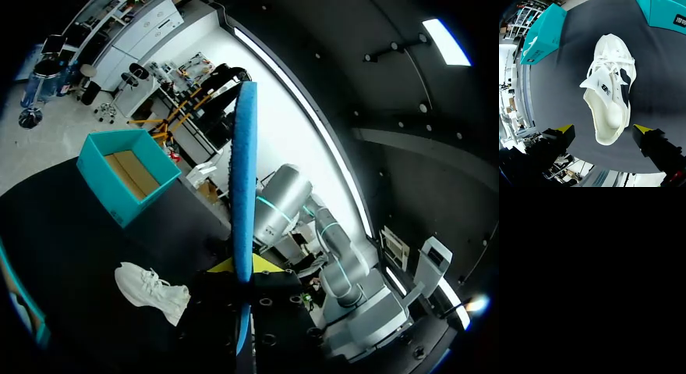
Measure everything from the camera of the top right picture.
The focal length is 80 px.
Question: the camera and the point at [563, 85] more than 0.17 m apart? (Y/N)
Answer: Y

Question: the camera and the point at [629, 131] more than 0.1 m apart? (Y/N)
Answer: Y

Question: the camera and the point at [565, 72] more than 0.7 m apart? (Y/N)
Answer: N

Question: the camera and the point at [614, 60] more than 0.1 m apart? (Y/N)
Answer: Y

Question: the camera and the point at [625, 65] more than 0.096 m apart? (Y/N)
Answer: Y

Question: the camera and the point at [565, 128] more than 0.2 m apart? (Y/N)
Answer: N

